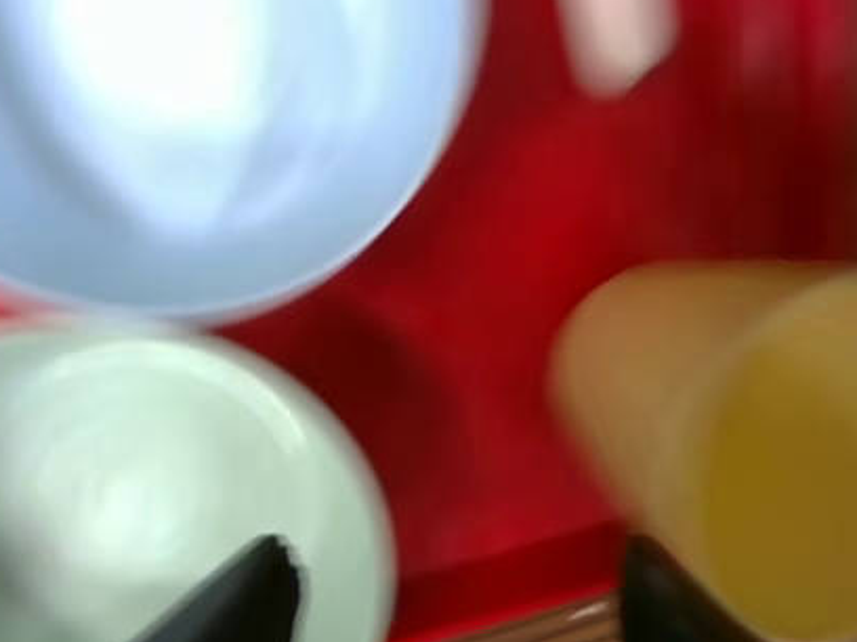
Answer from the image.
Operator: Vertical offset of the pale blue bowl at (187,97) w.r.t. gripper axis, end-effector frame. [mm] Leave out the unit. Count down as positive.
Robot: -51
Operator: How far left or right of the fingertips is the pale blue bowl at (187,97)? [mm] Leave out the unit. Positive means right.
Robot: -64
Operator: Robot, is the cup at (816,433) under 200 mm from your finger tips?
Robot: Yes.
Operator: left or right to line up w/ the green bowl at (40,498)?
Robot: left
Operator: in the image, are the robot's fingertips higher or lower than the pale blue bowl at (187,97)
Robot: Lower.
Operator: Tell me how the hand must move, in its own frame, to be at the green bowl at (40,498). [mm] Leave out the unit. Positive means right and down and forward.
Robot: [-106, 43, 65]
